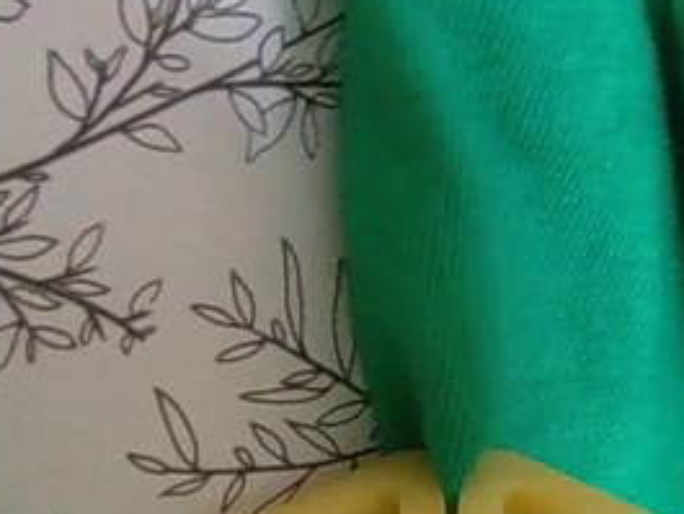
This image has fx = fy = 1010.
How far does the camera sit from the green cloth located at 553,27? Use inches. Maybe 3.4 in.
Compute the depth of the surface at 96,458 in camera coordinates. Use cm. It's about 7.7 cm away.
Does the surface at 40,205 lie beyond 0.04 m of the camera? Yes.
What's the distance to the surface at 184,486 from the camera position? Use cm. Roughly 8.2 cm.
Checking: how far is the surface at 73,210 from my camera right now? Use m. The depth is 0.072 m.
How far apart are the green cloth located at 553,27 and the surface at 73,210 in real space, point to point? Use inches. Best guess: 1.7 in.
